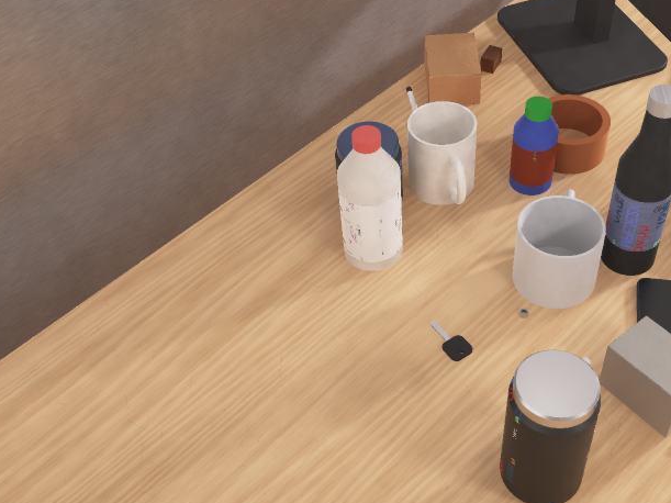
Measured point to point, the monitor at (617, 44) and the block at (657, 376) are 60 cm apart.
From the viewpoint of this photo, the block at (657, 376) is 87 cm away.
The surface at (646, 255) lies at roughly 102 cm from the camera.
